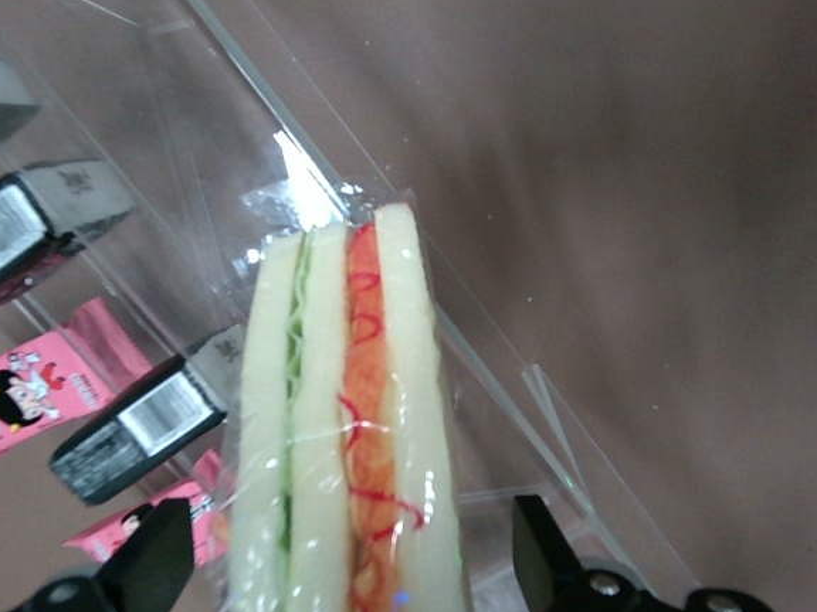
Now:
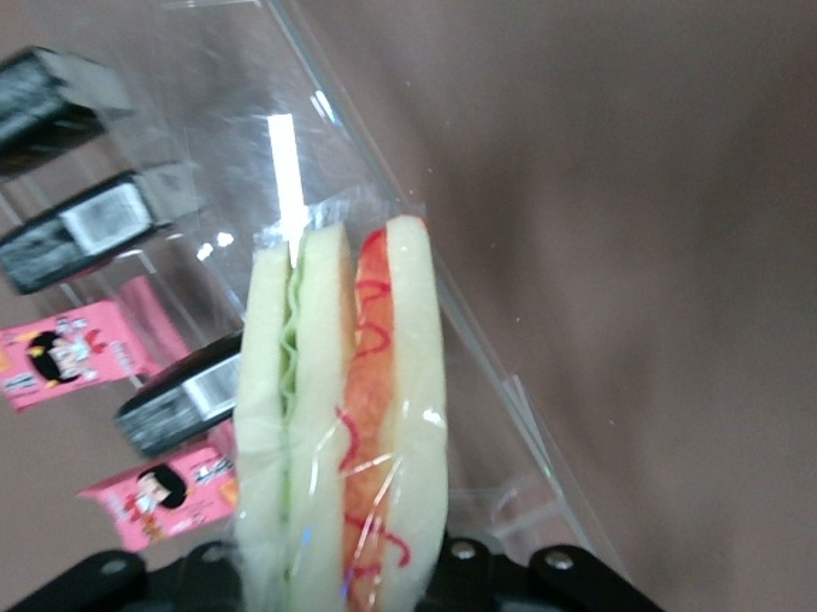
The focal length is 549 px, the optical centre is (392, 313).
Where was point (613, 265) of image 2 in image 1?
[634, 223]
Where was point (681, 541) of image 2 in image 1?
[756, 538]
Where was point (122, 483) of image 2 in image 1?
[106, 529]
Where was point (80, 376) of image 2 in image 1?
[42, 415]
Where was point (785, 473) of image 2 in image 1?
out of view
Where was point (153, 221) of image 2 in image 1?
[49, 229]
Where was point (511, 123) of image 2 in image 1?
[492, 72]
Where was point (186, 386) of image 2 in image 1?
[122, 418]
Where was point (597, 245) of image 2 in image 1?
[613, 202]
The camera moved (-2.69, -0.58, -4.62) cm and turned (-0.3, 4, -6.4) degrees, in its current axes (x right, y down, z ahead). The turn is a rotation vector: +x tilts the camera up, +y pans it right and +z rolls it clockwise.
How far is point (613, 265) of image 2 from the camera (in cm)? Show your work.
Match in image 1: (634, 223)
Lens distortion: small
Corrected for the turn = (634, 223) rotated by (0.3, -4, 6.4) degrees = (598, 247)
Parallax in y = 247 - 265 = -18 px
Pixels from centre = 247 - 313 = -66 px
Depth = (focal length · move down - pixels from centre · move ahead) / parallax = (549 · (-0.58) - (-66) · (-4.62)) / (-18) = (-318.42 - 304.92) / (-18) = -623.34 / (-18) = 34.6 cm
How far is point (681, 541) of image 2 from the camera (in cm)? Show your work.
Match in image 1: (756, 538)
Lens distortion: small
Corrected for the turn = (756, 538) rotated by (0.3, -4, 6.4) degrees = (677, 561)
Parallax in y = 561 - 541 = 20 px
Pixels from centre = 561 - 313 = 248 px
Depth = (focal length · move down - pixels from centre · move ahead) / parallax = (549 · (-0.58) - 248 · (-4.62)) / 20 = (-318.42 - (-1145.76)) / 20 = 827.34 / 20 = 41.4 cm
